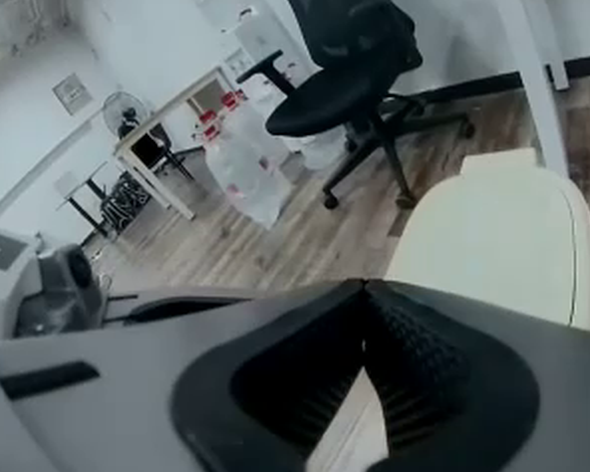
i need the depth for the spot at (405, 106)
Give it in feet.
3.8 ft.
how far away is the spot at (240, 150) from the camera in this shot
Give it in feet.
4.6 ft.
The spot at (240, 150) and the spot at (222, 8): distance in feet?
2.6 ft.
